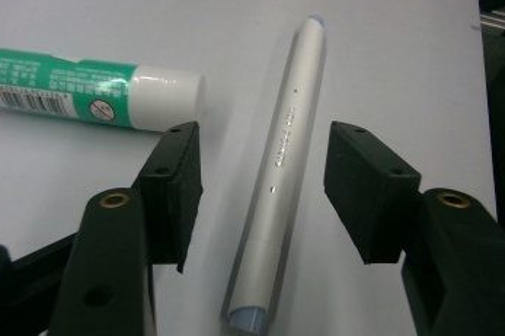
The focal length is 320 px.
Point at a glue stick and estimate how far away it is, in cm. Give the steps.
Position in the image: (141, 98)
Edges: (70, 119), (77, 61)
Span in pixels = √((77 − 70)² + (119 − 61)²) = 58 px
Real span ≈ 2.3 cm
Depth = focal length × real span ÷ span in pixels = 320 × 2.3 ÷ 58 = 12.7 cm
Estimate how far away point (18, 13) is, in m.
0.165
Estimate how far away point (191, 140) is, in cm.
9.4
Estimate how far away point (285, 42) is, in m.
0.167
